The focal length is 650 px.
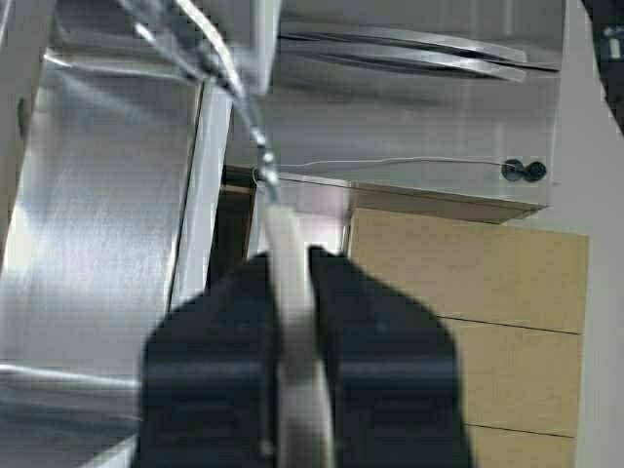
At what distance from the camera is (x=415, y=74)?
1.852 meters

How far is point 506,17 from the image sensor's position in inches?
72.00

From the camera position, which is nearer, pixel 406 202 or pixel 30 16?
pixel 30 16

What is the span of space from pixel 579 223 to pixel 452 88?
87.7 cm

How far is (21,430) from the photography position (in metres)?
0.546

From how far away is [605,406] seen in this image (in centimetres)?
234.7

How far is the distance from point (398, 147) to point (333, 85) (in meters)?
0.255

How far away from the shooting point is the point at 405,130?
72.80 inches

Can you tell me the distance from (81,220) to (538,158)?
148.7cm

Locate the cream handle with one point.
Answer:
(291, 322)

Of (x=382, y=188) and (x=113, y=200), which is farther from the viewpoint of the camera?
(x=382, y=188)

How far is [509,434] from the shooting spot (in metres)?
2.114

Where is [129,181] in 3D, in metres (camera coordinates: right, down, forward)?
(-0.195, -0.076, 0.687)

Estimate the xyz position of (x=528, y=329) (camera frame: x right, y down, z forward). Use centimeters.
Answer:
(70.9, 24.9, 213.5)

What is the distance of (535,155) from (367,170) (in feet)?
1.586

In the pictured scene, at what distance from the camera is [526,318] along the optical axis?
2137mm

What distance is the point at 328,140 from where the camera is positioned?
184.3 cm

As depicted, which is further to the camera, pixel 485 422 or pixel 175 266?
pixel 485 422
